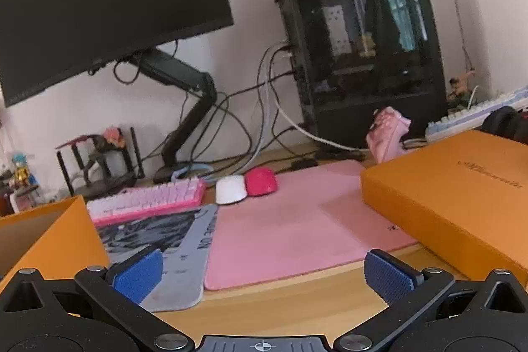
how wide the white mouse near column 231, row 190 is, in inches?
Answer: Probably around 2.3 in.
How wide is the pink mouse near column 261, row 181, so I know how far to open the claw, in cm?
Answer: That'd be about 5.7 cm.
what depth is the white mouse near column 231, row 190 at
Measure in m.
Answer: Close to 0.571 m.
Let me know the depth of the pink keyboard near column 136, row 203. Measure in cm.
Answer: The pink keyboard near column 136, row 203 sits about 60.7 cm away.
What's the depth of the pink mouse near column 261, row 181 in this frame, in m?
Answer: That's 0.571 m.
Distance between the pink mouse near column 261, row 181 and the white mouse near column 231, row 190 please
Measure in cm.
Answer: Roughly 5.8 cm in a straight line.
